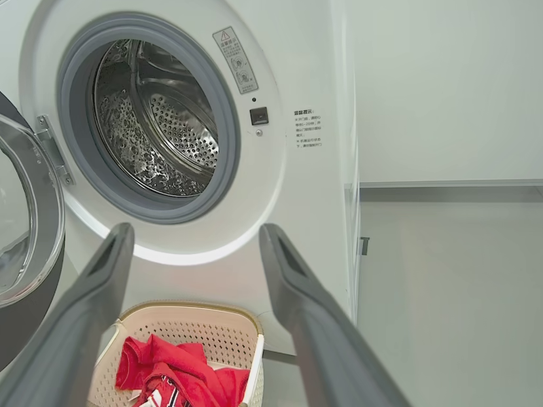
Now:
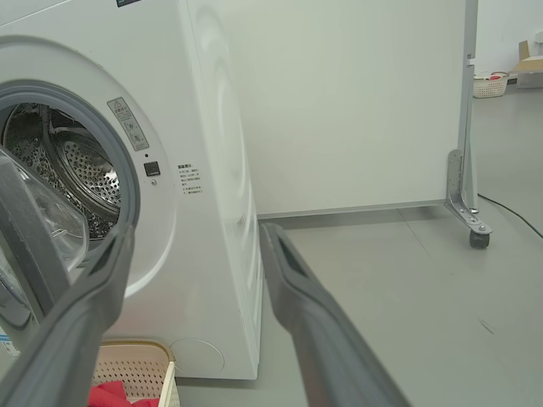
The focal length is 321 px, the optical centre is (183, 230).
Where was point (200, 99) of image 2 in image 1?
[334, 23]
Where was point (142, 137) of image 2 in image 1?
[252, 76]
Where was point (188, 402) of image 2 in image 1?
[270, 376]
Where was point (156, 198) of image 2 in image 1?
[260, 152]
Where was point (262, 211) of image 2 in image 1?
[363, 179]
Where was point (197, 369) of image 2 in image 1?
[282, 344]
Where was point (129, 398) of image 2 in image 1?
[211, 363]
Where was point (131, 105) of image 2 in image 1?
[243, 36]
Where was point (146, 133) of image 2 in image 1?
[256, 72]
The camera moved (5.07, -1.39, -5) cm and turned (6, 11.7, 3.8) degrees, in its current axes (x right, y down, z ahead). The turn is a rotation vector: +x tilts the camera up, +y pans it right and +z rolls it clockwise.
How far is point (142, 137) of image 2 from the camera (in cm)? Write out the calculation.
Match in image 1: (252, 76)
Lens distortion: small
Without the rotation = (252, 76) rotated by (-6, -11.7, -3.8) degrees = (175, 116)
Shift in x = 175 - 142 = 33 px
Pixels from centre = 175 - 183 = -8 px
Depth = (focal length * move right - pixels from centre * move ahead) / shift = (321 * 5.07 - (-8) * (-5)) / 33 = (1627.47 - 40) / 33 = 1587.47 / 33 = 48.1 cm
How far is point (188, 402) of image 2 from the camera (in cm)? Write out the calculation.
Match in image 1: (270, 376)
Lens distortion: small
Without the rotation = (270, 376) rotated by (-6, -11.7, -3.8) degrees = (216, 408)
Shift in x = 216 - 188 = 28 px
Pixels from centre = 216 - 183 = 33 px
Depth = (focal length * move right - pixels from centre * move ahead) / shift = (321 * 5.07 - 33 * (-5)) / 28 = (1627.47 - (-165)) / 28 = 1792.47 / 28 = 64.0 cm
